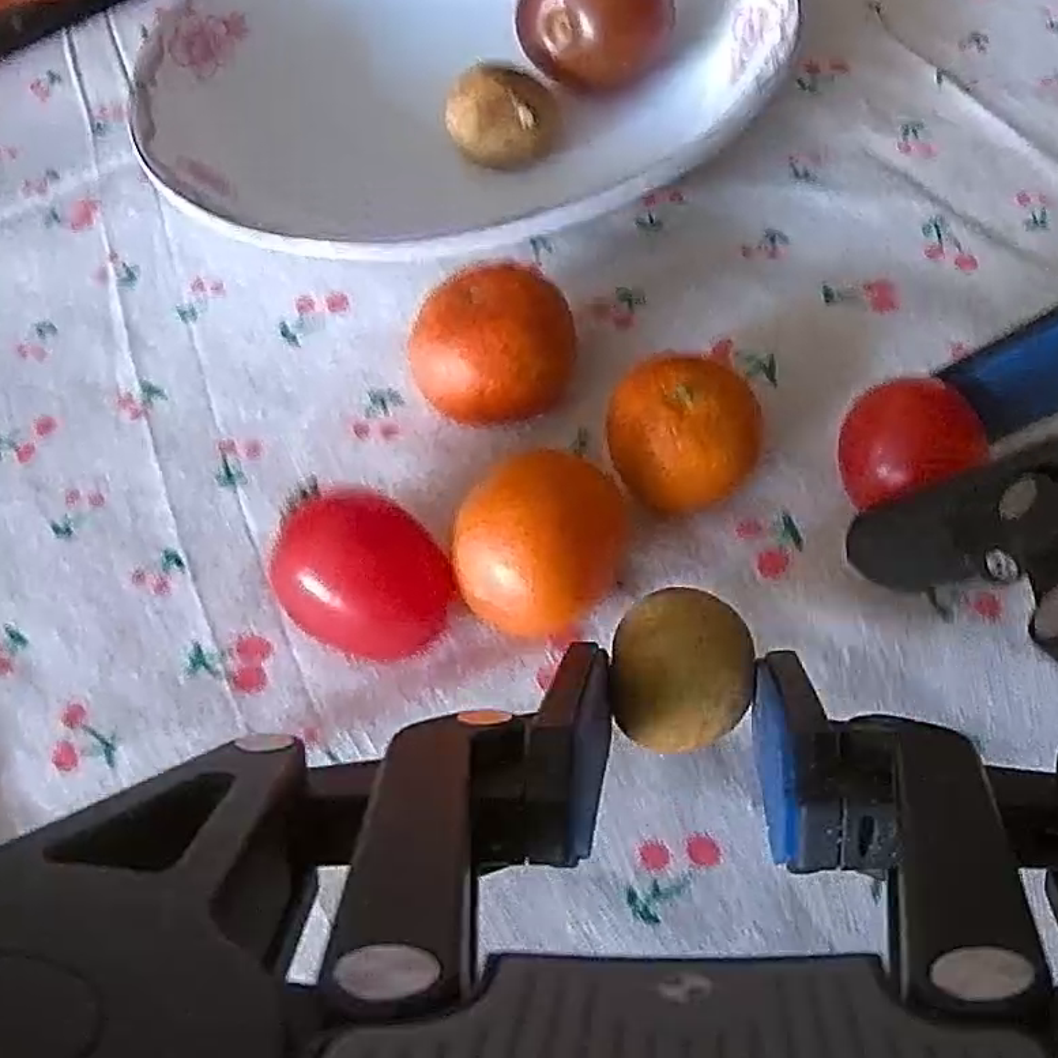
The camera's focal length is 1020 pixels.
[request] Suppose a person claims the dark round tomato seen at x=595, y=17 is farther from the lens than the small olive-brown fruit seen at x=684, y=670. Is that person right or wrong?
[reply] Right
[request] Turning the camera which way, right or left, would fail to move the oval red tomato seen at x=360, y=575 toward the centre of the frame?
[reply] Right
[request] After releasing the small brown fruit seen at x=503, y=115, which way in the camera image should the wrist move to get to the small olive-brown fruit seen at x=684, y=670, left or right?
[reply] Right
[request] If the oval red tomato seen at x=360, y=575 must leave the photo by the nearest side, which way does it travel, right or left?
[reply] Left
